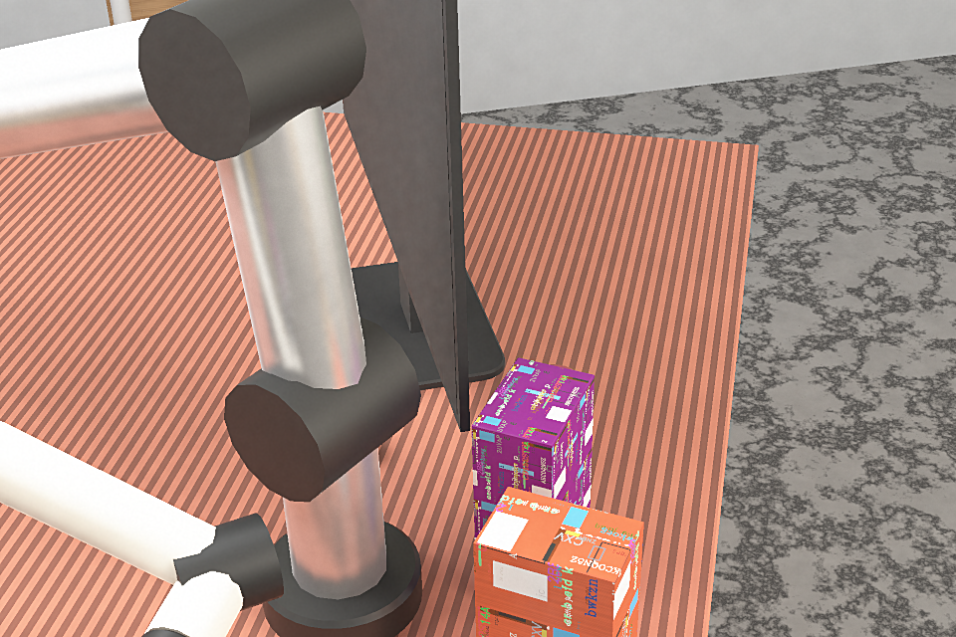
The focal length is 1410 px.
> Assess if the point at [278, 585] is at a larger distance from the camera than the monitor near [419, 196]. (Y/N)
N.
> How far is the monitor near [419, 196] located from the point at [65, 177]? I need it in centimetres.
71.2
> Range to the point at [275, 602]? I need it in centimetres.
104.8
> Judge whether the point at [521, 571] lies more than 50cm away from the camera. (Y/N)
Y.
> Identify the one closer to the camera: the point at [790, 48] or the point at [583, 177].
point at [583, 177]
> Work out how far the point at [65, 177] is from the camera's viewpoint. I need it in centimetres.
168.5
> Next, the distance between the point at [790, 48] and the point at [521, 571]. I need it in centimetres.
309.4
> What's the camera depth reading for the point at [11, 90]? I need it in centimetres.
91.6
